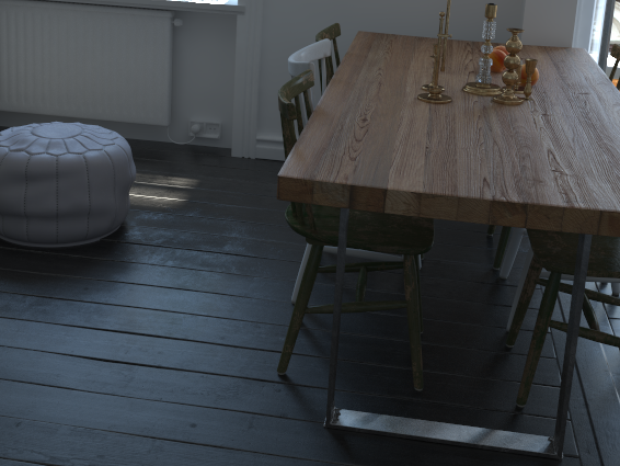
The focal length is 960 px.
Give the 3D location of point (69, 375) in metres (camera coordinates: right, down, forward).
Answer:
(-0.69, 0.40, 2.82)

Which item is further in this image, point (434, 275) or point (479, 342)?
point (434, 275)

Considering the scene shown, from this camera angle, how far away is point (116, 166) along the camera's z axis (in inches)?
144

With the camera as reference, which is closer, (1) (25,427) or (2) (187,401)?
(1) (25,427)

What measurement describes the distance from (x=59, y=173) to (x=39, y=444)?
1.29 metres

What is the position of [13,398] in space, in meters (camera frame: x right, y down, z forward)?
(-0.81, 0.44, 2.68)

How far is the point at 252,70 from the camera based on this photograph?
469 centimetres

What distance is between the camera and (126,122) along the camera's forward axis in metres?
4.92

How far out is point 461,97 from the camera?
3.24m

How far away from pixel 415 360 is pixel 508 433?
33 centimetres

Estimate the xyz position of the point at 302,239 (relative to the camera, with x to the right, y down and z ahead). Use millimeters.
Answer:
(-29, 23, 3877)

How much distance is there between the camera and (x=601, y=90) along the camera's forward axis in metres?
3.45

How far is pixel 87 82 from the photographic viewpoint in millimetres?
4871

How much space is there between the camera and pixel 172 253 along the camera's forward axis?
12.0 feet

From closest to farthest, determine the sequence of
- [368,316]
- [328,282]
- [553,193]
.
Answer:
1. [553,193]
2. [368,316]
3. [328,282]

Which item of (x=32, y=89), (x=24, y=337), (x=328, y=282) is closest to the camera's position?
(x=24, y=337)

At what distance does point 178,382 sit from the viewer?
2821 mm

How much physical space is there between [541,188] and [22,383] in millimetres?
1516

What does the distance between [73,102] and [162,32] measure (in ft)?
2.02

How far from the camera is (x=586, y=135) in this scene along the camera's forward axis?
285 cm

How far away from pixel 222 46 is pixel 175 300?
1901 millimetres

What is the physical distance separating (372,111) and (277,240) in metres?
1.02

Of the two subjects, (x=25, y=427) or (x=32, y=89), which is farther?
(x=32, y=89)
